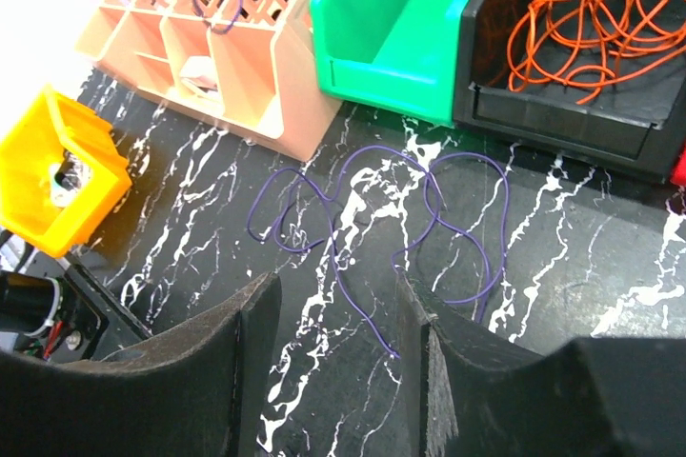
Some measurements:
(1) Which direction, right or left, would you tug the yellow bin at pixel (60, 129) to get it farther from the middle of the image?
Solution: Left.
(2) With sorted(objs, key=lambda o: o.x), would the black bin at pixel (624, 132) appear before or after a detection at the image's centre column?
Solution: After.
